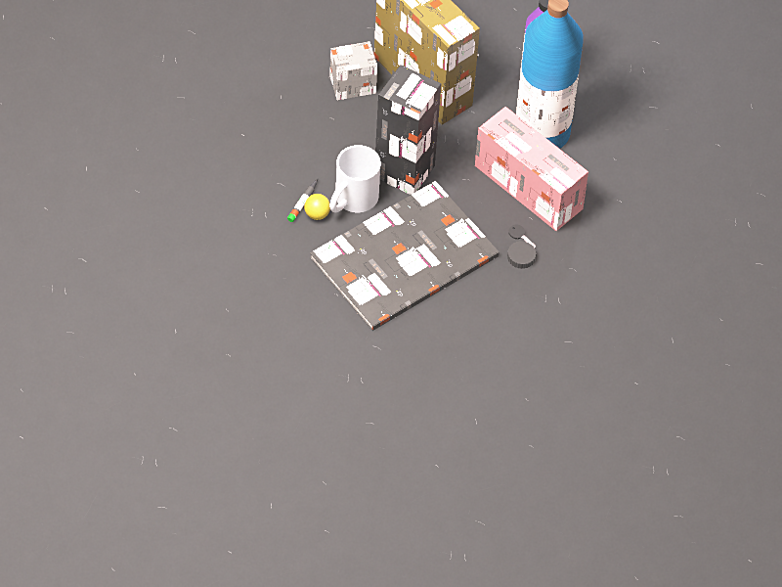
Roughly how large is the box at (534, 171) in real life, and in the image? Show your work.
Real span ~ 20.2 cm
Edge pixels: (479, 127), (581, 209)
Span in pixels = sqrt((581 - 479)**2 + (209 - 127)**2) = 131 px
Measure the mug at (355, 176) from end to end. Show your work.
Real span ~ 10.2 cm
Edge pixels: (354, 212), (357, 145)
Span in pixels = sqrt((357 - 354)**2 + (212 - 145)**2) = 67 px
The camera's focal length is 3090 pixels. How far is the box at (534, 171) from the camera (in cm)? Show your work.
Distance from the camera = focal length * real span / span in pixels = 3090 * 20.2 / 131 = 476.5 cm
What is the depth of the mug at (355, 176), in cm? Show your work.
Distance from the camera = focal length * real span / span in pixels = 3090 * 10.2 / 67 = 470.4 cm
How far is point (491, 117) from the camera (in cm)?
474.0
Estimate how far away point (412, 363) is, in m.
4.60
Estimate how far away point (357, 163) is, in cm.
475.4
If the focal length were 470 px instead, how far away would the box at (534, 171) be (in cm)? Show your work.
Distance from the camera = focal length * real span / span in pixels = 470 * 20.2 / 131 = 72.5 cm
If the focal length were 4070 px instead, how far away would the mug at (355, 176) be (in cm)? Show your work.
Distance from the camera = focal length * real span / span in pixels = 4070 * 10.2 / 67 = 619.6 cm
